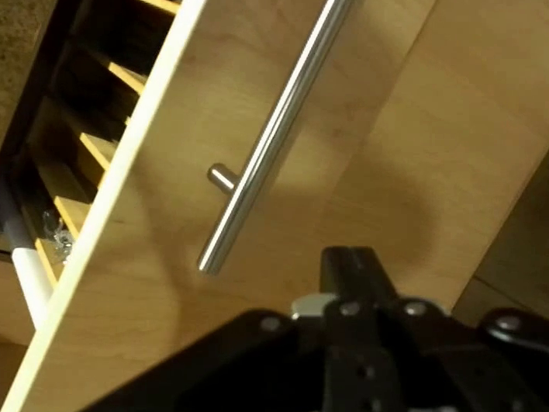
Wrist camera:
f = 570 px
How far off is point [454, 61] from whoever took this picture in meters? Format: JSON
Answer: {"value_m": 0.707}
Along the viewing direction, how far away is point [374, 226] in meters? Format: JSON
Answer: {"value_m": 0.750}
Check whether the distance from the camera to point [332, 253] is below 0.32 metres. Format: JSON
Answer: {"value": true}
